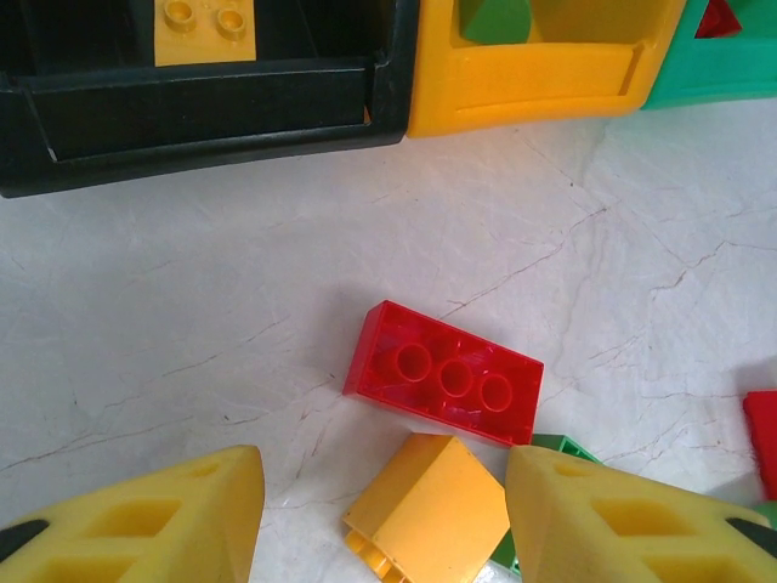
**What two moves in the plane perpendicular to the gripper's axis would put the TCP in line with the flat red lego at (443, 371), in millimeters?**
The alignment correction needed for the flat red lego at (443, 371) in the gripper's frame is 20 millimetres right and 21 millimetres down.

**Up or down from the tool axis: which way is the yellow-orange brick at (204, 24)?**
For pointing at the yellow-orange brick at (204, 24), the required vertical shift in the end effector's frame is up.

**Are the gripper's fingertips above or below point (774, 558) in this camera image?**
In the camera image, the gripper's fingertips are above point (774, 558).

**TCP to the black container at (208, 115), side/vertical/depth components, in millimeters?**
Using the gripper's own axes, the move from the fingertips to the black container at (208, 115) is 50 millimetres left, 58 millimetres up and 75 millimetres forward.

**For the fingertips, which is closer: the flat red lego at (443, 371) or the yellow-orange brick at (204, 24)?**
Given the flat red lego at (443, 371) and the yellow-orange brick at (204, 24), the closer one to the gripper is the flat red lego.

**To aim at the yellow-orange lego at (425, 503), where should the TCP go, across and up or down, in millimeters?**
Getting the TCP in line with the yellow-orange lego at (425, 503) takes 12 millimetres right and 41 millimetres down.

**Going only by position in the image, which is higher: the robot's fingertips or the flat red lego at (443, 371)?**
In the image, the flat red lego at (443, 371) appears higher than the robot's fingertips.

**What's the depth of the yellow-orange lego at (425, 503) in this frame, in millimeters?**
Looking through the camera, the yellow-orange lego at (425, 503) is about 135 millimetres away.

